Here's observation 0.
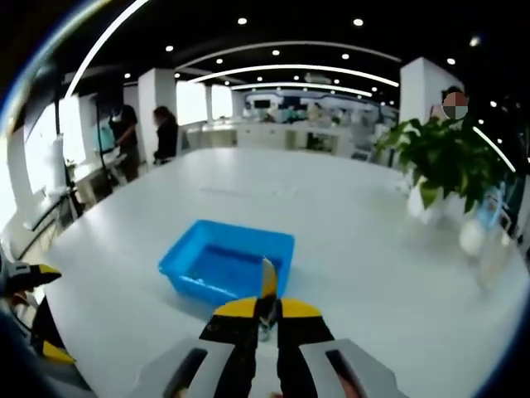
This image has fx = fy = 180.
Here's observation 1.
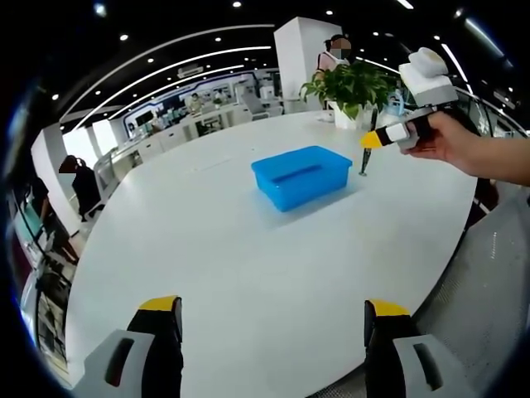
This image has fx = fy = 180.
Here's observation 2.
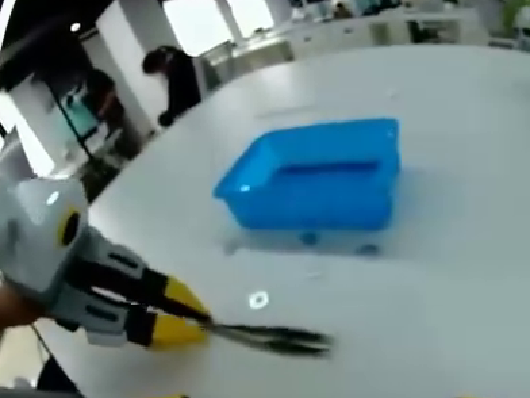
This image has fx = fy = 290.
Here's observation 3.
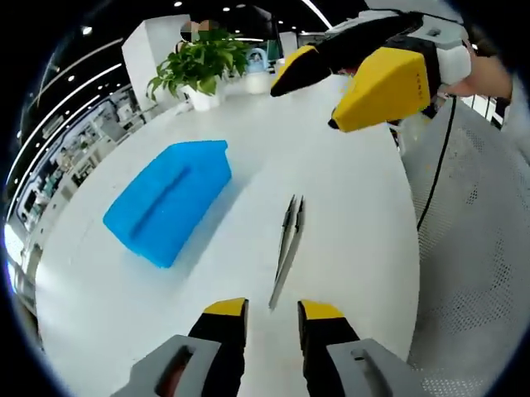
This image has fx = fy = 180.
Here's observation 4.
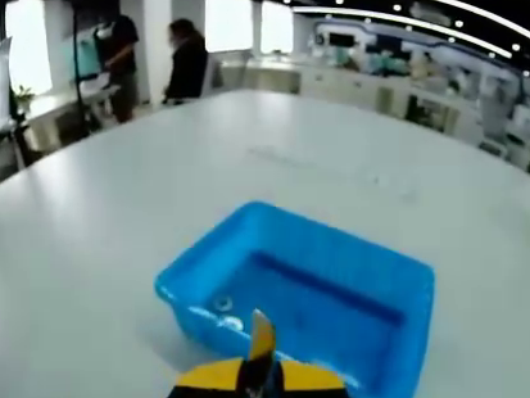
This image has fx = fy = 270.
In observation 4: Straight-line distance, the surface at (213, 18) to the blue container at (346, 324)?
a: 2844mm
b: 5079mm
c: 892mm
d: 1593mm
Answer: b
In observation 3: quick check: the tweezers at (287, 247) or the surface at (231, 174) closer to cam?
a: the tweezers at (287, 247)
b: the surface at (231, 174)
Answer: a
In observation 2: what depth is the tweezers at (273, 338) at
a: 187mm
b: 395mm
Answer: a
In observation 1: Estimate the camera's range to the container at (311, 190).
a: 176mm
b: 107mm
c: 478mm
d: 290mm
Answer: d
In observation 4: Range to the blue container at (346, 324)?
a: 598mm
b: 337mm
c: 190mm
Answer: c
